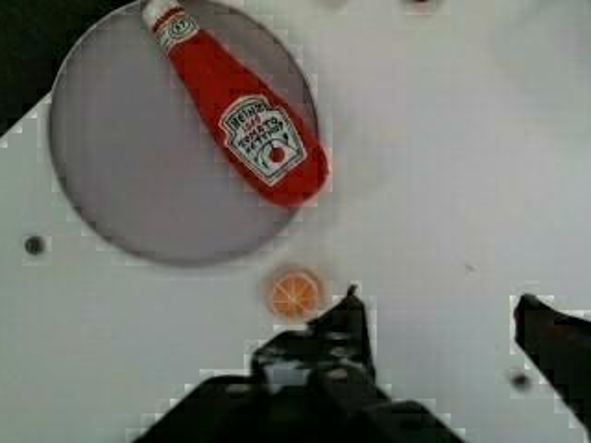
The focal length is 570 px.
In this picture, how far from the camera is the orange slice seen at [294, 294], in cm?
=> roughly 54.6 cm
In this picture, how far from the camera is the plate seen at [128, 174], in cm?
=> roughly 52.9 cm
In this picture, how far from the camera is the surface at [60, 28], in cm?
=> roughly 128.1 cm
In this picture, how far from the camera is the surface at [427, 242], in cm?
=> roughly 54.3 cm
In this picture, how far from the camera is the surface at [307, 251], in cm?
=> roughly 55.0 cm
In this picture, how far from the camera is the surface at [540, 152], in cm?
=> roughly 54.1 cm
